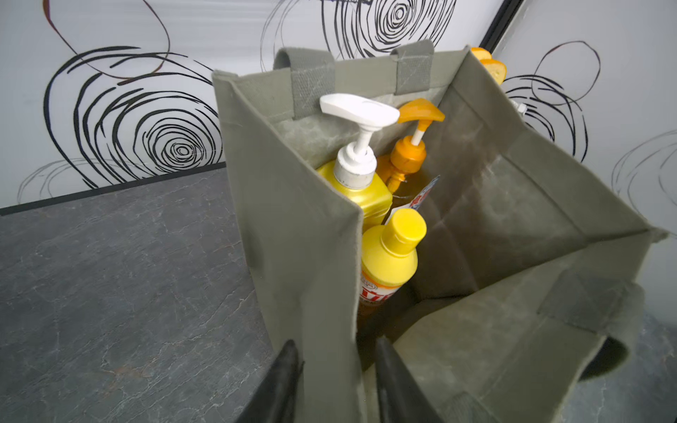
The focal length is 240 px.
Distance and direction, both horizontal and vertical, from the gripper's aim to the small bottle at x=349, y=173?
right: 11 millimeters and up: 27 millimeters

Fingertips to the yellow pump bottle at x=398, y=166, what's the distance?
205 millimeters

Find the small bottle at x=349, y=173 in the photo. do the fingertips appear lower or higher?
lower

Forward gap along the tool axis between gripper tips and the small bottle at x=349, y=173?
127 millimeters

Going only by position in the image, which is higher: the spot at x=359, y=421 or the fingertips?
the fingertips

